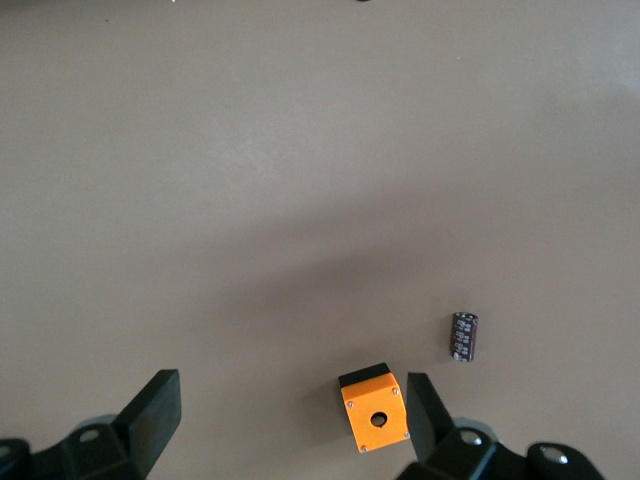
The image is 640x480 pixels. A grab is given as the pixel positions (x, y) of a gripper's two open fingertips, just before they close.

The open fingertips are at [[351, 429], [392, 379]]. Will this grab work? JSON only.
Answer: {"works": false, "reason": "finger_hits_object"}

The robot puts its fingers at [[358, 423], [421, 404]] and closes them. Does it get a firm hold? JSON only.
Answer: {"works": false, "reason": "finger_hits_object"}

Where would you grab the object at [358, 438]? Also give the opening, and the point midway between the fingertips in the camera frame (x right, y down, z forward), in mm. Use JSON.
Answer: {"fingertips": [[340, 416], [401, 396]], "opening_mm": 86, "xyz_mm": [66, 222, 518]}

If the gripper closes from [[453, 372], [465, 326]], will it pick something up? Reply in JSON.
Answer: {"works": false, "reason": "finger_hits_object"}

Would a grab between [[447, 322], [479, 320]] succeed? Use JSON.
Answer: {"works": true}

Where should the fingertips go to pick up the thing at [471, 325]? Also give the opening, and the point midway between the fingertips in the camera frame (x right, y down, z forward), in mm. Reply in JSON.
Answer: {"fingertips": [[437, 335], [484, 335]], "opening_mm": 68, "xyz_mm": [194, 131, 540]}

